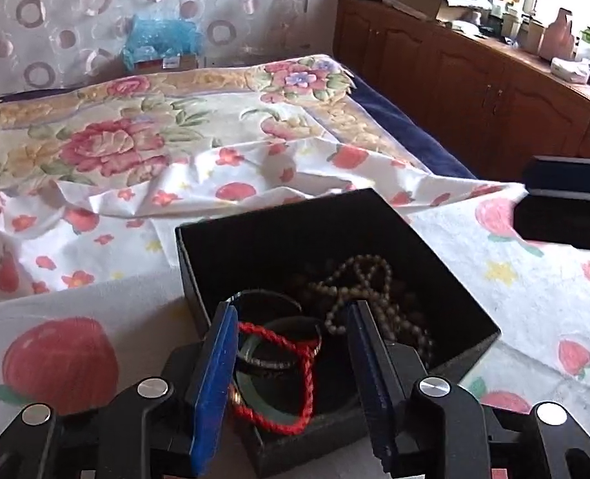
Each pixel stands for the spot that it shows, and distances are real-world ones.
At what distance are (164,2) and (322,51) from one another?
3.087ft

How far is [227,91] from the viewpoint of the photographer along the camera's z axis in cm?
115.8

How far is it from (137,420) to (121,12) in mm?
1978

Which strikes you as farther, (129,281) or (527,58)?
(527,58)

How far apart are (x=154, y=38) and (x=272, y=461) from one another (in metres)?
1.93

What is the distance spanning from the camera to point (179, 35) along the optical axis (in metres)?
1.66

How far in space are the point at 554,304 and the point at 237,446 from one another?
0.832ft

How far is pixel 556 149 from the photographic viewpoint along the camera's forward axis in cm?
110.6

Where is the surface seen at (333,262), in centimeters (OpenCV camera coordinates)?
(2.5, 1.5, 26.0)

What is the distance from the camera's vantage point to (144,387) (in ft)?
0.26

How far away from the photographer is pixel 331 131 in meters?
1.04

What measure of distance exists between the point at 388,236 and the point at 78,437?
0.682ft

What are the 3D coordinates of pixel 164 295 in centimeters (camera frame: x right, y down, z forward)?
(-8.3, 3.7, 24.2)

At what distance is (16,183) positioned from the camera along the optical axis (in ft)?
2.40

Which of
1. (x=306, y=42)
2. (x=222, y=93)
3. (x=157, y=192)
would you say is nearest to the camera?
(x=157, y=192)

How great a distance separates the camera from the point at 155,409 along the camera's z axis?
0.239 feet

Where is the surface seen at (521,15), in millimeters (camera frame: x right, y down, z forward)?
(1025, -987, 1352)

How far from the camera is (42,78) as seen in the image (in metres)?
1.51

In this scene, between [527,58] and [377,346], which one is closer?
[377,346]

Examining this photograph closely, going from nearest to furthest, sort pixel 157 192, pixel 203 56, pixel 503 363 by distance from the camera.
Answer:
pixel 503 363 → pixel 157 192 → pixel 203 56

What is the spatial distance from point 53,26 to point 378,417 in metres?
1.99

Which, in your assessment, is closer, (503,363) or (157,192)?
(503,363)

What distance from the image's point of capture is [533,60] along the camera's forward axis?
1.18 m
